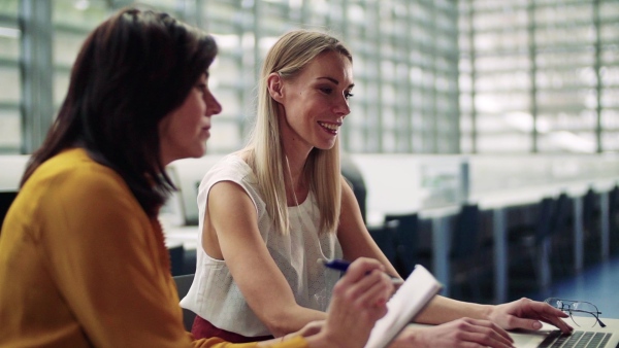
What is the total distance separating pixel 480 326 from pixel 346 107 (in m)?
0.61

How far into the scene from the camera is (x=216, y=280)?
1313 millimetres

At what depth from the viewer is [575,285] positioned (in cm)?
560

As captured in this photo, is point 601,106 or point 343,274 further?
point 601,106

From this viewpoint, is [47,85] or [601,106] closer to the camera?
[47,85]

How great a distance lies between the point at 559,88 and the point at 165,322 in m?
17.0

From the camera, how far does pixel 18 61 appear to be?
6.01 meters

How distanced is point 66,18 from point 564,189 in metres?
5.84

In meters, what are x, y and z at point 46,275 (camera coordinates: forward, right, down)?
(0.70, -0.29, 0.11)

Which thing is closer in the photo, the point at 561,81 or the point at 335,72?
the point at 335,72

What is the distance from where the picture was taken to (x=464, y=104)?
1828 centimetres

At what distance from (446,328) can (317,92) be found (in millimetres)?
611

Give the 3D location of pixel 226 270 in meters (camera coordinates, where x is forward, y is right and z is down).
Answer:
(1.31, -0.17, 0.20)

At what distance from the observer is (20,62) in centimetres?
607

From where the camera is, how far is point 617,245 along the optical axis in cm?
716

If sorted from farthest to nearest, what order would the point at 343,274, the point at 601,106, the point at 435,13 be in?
1. the point at 435,13
2. the point at 601,106
3. the point at 343,274

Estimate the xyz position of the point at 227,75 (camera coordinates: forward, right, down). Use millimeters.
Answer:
(10211, -1303, -1565)

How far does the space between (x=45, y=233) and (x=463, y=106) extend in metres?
18.4

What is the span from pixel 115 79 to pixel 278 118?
737 millimetres

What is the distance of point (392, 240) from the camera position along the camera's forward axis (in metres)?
4.14

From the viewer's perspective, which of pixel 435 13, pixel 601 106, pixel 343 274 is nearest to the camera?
pixel 343 274

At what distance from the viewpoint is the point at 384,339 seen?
829 mm

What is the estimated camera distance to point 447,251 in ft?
16.7
